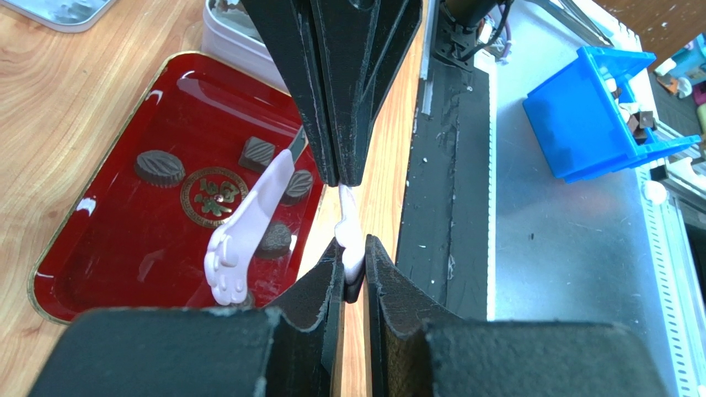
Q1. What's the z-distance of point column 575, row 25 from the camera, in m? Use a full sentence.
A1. Point column 575, row 25 has a depth from the camera of 0.692 m.

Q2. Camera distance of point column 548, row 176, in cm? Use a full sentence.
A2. In this image, the depth of point column 548, row 176 is roughly 51.5 cm.

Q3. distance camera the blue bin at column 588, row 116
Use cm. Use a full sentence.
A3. Along the camera's viewing axis, the blue bin at column 588, row 116 is 45.9 cm out.

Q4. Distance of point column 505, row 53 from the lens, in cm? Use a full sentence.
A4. The depth of point column 505, row 53 is 56.7 cm.

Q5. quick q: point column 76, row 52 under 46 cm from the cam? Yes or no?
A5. yes

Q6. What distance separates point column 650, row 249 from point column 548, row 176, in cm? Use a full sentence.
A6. The 3D distance between point column 650, row 249 and point column 548, row 176 comes to 23.8 cm.

